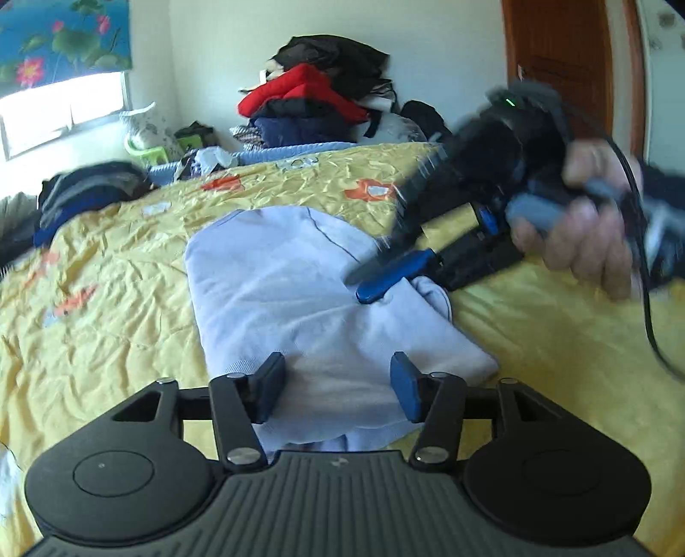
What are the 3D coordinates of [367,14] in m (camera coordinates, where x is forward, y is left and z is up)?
(1.603, -0.197, 1.849)

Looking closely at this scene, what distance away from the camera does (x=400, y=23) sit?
5.259 feet

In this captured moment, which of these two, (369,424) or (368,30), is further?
(368,30)

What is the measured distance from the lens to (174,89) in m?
2.175

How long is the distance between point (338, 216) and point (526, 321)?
0.832 ft

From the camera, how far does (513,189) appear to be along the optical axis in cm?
17.4

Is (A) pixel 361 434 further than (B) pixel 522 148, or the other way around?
(B) pixel 522 148

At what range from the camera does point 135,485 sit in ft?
0.143

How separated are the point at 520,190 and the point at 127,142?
2282mm

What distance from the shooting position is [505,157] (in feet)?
0.535

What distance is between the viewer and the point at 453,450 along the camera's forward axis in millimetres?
62

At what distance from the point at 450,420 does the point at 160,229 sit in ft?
1.505

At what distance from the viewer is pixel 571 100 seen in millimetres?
1568

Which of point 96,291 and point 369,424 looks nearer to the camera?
point 369,424

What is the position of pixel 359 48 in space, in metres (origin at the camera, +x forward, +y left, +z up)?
(1.635, -0.130, 1.510)

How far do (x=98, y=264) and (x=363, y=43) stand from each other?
2.207 meters

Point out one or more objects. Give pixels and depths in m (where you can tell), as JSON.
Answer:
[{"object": "wooden door", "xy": [557, 73], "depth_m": 1.496}, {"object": "black cable", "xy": [646, 300]}, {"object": "yellow bedspread", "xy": [106, 309], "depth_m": 0.259}, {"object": "small pale lavender garment", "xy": [282, 292]}]

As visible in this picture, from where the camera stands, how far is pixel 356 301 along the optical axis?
8.07 inches
